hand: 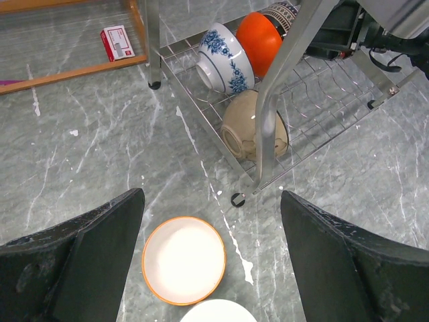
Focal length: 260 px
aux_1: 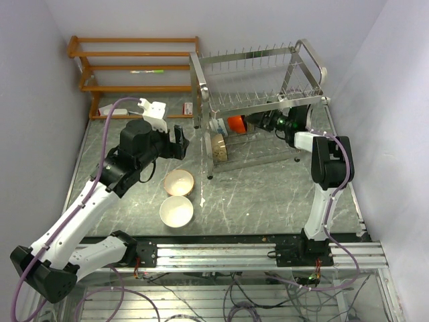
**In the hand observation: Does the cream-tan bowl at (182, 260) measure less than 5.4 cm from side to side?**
No.

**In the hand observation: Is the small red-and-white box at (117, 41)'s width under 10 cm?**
Yes.

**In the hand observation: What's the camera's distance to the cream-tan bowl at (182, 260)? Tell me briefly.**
The cream-tan bowl at (182, 260) is at a depth of 38.9 cm.

